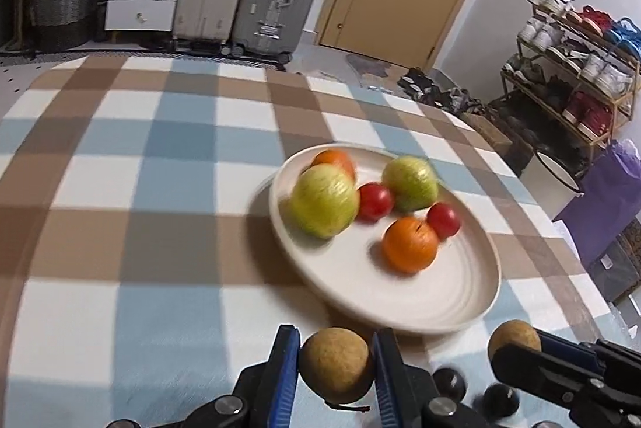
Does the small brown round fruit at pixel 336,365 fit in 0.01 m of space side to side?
Nope
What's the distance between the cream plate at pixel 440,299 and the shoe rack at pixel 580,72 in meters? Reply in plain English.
Best guess: 1.486 m.
